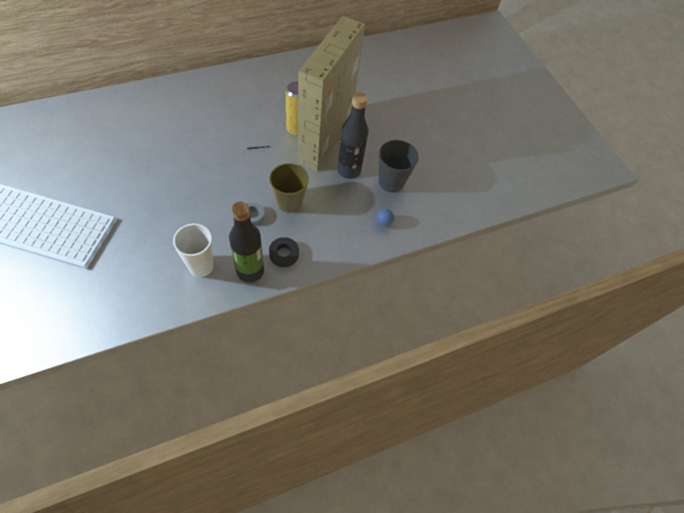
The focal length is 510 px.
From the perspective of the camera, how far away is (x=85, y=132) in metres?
1.23

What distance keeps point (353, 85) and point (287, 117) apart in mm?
177

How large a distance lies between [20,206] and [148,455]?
78.3cm

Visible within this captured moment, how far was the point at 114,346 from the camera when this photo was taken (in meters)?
0.98

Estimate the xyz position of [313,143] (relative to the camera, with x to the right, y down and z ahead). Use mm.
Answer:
(-65, -257, 1147)

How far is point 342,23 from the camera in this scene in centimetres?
107.4

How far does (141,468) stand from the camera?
0.56 m

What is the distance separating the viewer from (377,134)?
130.2 cm

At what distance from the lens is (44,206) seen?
109.6cm

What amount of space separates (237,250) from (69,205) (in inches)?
17.26

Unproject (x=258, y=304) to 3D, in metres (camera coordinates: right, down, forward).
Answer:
(-0.175, 0.101, 1.061)

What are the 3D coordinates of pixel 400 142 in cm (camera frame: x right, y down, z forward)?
(13.5, -26.4, 116.8)

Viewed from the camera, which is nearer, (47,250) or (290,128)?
(47,250)

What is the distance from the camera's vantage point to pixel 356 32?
3.492ft

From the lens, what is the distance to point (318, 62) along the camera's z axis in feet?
3.31

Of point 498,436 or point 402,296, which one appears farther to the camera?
point 402,296

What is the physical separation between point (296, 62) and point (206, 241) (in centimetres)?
65.1

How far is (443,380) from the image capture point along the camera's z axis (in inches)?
32.59

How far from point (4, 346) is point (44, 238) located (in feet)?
0.76

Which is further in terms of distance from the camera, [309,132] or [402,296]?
[402,296]

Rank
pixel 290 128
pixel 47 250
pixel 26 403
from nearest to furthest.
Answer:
pixel 47 250, pixel 290 128, pixel 26 403

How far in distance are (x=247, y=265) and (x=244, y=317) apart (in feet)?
2.56

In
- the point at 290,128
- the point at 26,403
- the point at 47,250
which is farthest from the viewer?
the point at 26,403
